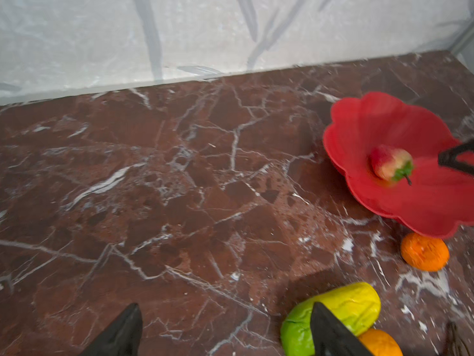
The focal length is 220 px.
Poking the orange ball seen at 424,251 so it moves away from the image's vertical centre line: right or left side? Answer: left
Seen from the camera, would moving leftward make the gripper's sideways miss of the orange ball worse? Answer: yes
Suppose a haze effect is added that grows stronger toward the top of the picture; which of the orange ball or the strawberry seen at 390,159 looks hazier? Answer: the strawberry
